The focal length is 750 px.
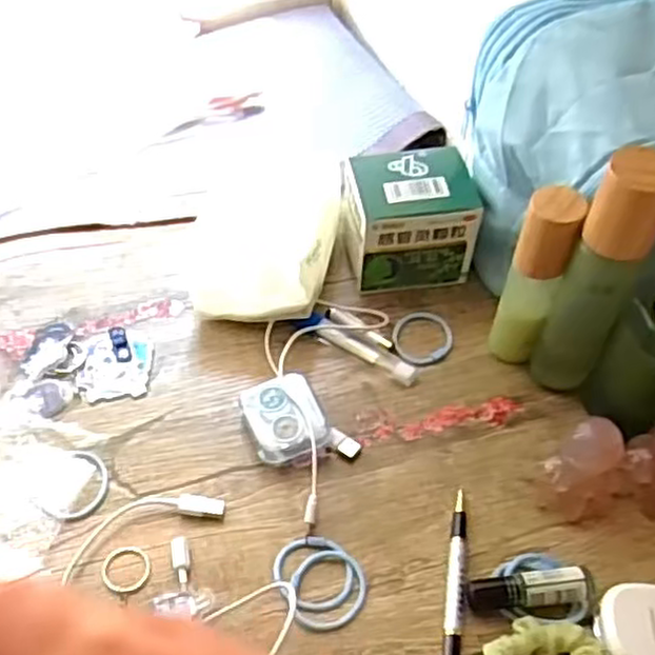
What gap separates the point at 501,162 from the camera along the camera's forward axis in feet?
1.771

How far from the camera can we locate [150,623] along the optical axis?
0.755 feet

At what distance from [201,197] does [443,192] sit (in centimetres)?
45.3

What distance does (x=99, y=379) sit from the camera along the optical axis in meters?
0.540

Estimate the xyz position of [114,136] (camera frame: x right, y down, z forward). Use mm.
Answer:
(-295, -259, 1047)

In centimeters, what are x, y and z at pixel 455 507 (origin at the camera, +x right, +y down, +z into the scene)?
(8.1, 11.6, 48.0)

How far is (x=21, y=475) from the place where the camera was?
48.1 cm

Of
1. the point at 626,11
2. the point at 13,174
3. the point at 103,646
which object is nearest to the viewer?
the point at 103,646

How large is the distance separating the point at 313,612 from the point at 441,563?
86 millimetres

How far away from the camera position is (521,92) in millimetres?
515

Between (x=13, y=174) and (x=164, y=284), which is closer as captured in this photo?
(x=164, y=284)

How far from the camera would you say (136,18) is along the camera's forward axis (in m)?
1.205

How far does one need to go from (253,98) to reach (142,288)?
57.2 centimetres

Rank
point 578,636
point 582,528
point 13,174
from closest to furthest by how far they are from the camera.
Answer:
point 578,636 < point 582,528 < point 13,174

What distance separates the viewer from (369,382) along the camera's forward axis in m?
0.549

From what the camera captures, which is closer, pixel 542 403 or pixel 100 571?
pixel 100 571

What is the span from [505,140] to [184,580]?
1.155ft

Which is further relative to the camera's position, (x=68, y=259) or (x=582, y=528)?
(x=68, y=259)

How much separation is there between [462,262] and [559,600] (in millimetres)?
270

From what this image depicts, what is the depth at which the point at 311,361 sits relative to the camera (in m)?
0.564

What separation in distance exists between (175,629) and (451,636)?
0.774ft

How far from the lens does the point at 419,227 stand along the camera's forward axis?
0.562 meters

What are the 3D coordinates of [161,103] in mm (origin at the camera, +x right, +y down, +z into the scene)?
(-238, -313, 1091)
